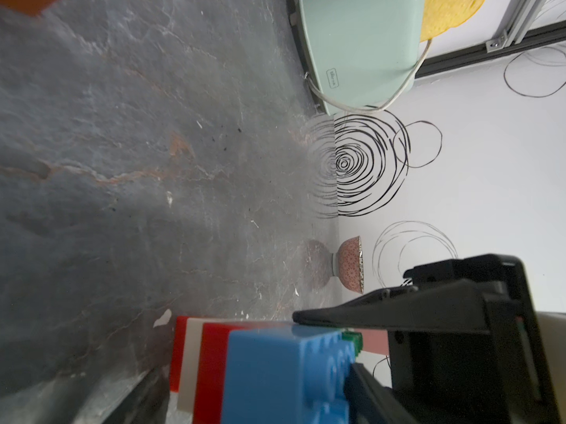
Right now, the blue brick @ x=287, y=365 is 4.3 cm from the gripper tips.
